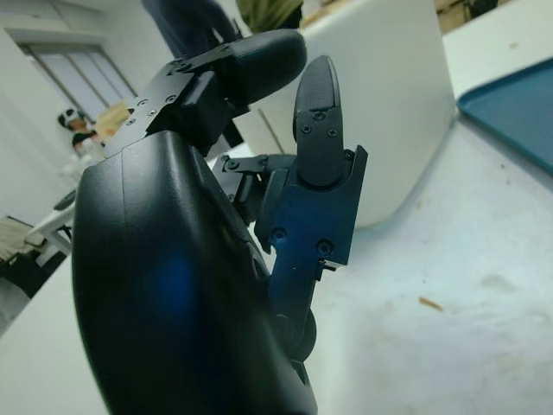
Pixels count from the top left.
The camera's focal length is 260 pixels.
[request] How far is the toaster wall at (389, 104) from where the picture was taken?
[reply] 0.183 m.
[request] Which is at less depth: the surface at (489, 284) or the surface at (340, 286)?
[reply] The surface at (489, 284).
[request] Which is closest to the camera between the surface at (47, 60) and the surface at (426, 219)?
[reply] The surface at (426, 219).
